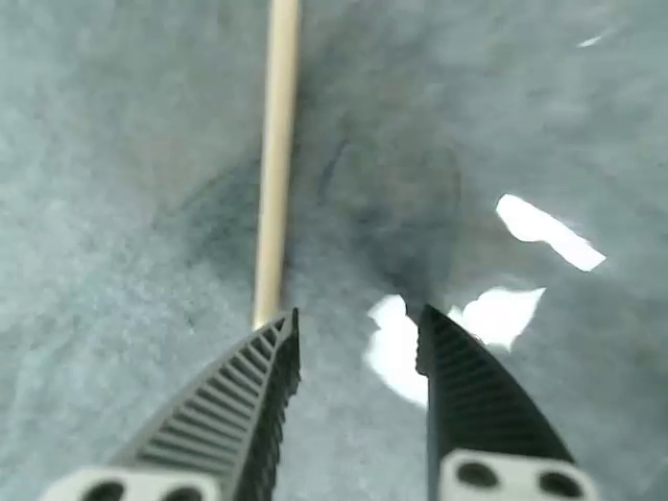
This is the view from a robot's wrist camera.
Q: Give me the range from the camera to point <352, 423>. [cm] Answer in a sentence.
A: Judging by eye, point <352, 423> is 14.9 centimetres from the camera.
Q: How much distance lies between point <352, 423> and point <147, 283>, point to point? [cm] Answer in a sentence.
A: From point <352, 423> to point <147, 283> it is 7.6 centimetres.
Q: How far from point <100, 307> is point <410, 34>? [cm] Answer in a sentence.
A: The distance separating point <410, 34> and point <100, 307> is roughly 11.6 centimetres.
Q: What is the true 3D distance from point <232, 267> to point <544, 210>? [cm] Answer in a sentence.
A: As the crow flies, point <232, 267> to point <544, 210> is 8.6 centimetres.
